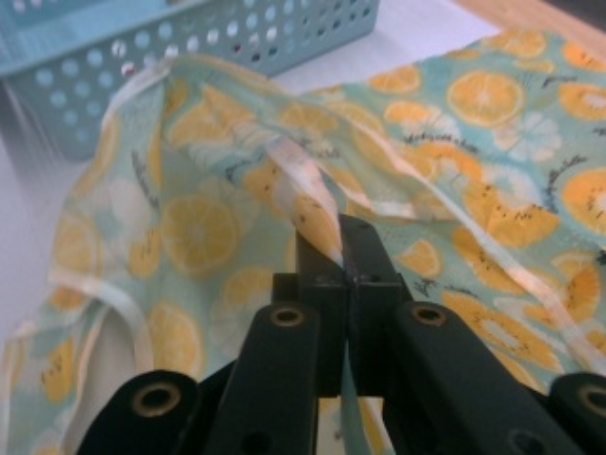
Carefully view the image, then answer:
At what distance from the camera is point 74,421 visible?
7.55 inches

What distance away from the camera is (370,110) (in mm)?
292

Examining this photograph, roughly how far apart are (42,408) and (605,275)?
0.290 metres

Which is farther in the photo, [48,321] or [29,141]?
[29,141]

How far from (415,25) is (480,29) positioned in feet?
0.177

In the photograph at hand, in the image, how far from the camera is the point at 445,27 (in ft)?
1.161

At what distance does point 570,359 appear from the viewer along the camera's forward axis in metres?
0.198

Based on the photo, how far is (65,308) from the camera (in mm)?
213

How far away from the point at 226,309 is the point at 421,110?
0.192 metres

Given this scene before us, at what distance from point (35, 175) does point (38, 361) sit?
5.37 inches

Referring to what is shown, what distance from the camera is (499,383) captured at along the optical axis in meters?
0.057

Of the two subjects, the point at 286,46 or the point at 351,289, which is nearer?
the point at 351,289

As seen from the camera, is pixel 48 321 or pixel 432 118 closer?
pixel 48 321

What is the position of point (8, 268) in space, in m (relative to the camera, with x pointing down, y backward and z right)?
(0.024, -0.239, -0.176)

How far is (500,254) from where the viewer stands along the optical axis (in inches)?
8.57

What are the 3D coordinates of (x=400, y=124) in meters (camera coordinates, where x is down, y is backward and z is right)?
(-0.071, -0.286, 0.067)

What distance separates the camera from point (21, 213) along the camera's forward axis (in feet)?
0.856
